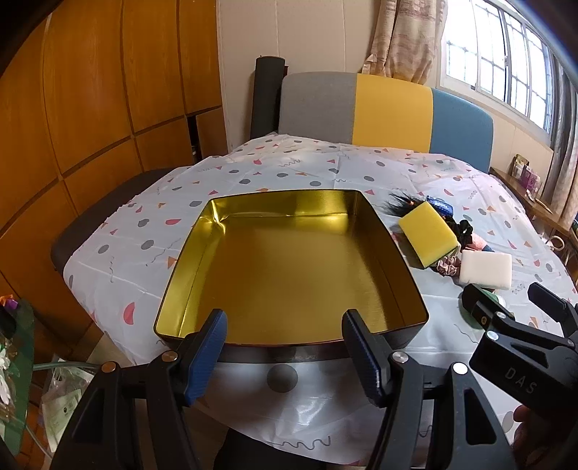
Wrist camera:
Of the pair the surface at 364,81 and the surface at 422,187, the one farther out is the surface at 364,81.
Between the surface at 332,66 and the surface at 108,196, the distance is 1268 millimetres.
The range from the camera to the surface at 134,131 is 697 millimetres.
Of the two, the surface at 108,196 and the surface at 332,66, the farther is the surface at 332,66.
